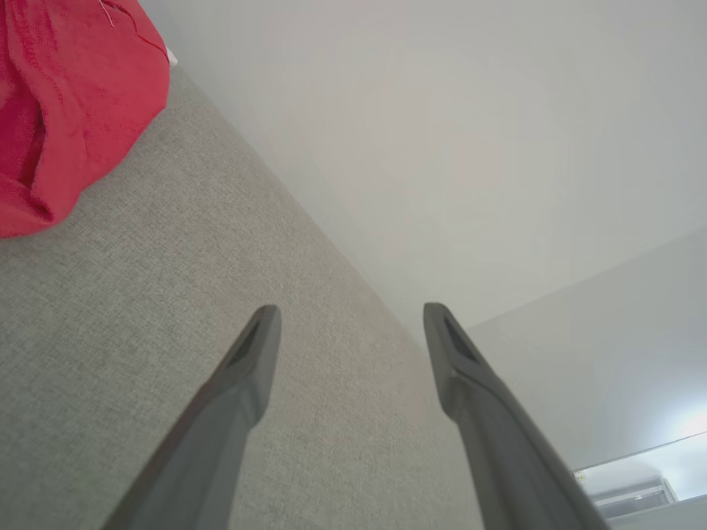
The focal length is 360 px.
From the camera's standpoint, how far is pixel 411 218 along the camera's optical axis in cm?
65.2

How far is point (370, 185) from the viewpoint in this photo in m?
0.61

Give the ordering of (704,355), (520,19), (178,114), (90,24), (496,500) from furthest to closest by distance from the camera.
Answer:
(704,355), (520,19), (178,114), (90,24), (496,500)

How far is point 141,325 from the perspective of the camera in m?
0.18

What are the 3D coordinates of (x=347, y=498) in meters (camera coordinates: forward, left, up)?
(0.242, 0.004, -0.163)

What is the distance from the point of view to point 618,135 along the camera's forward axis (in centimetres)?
56.5

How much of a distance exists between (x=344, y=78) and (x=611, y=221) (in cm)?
53.8

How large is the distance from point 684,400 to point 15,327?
1.39 metres

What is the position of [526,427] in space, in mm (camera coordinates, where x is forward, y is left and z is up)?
(65, -32, -30)

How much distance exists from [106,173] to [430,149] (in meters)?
0.48

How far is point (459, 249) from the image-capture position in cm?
69.2

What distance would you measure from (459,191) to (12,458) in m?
0.62

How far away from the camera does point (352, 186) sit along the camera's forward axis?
0.61 meters

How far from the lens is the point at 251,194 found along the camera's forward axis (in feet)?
1.09

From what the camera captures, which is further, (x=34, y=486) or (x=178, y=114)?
(x=178, y=114)

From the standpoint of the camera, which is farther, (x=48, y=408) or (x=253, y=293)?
(x=253, y=293)

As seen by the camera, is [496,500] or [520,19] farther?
[520,19]

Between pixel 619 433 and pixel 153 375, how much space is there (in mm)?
1422

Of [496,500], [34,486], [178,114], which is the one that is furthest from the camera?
[178,114]

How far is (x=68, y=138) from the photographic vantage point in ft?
0.54

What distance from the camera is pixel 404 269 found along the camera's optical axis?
2.357ft

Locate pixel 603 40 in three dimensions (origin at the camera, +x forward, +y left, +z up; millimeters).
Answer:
(493, -345, 311)

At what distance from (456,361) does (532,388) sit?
106.5 centimetres
